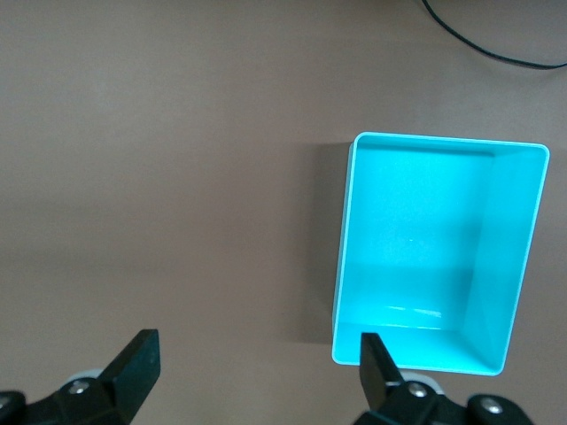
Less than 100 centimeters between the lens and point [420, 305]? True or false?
true
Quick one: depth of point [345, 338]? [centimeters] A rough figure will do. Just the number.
53
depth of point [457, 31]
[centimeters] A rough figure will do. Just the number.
49
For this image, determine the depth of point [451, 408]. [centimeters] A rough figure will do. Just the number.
10
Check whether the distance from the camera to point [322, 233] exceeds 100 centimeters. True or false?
false
